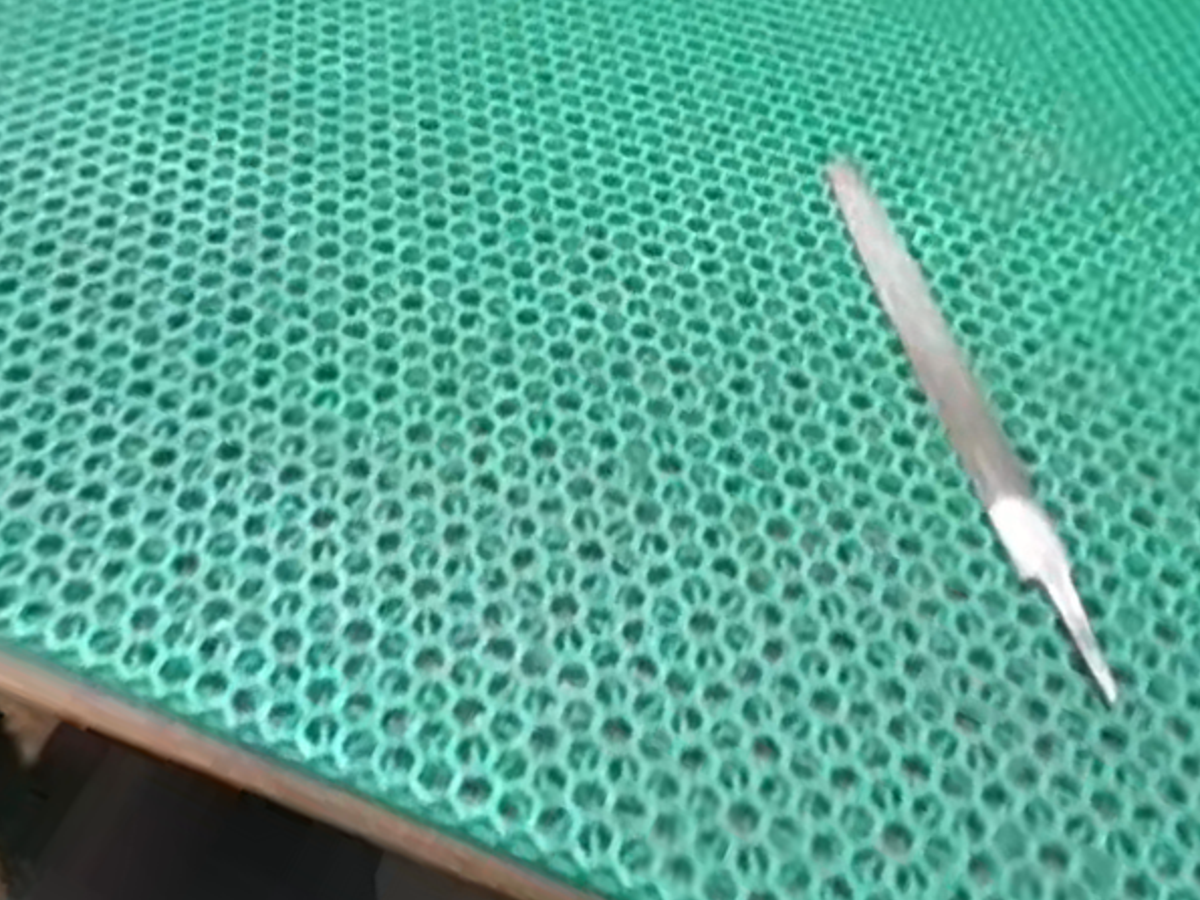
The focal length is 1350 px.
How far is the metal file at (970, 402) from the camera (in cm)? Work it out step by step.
Edge pixels: (833, 166), (1114, 704)
Real span ~ 22.1 cm
Apparent span = sqrt((1114 - 833)**2 + (704 - 166)**2) = 607 px
Depth = focal length * real span / apparent span = 1350 * 22.1 / 607 = 49.2 cm
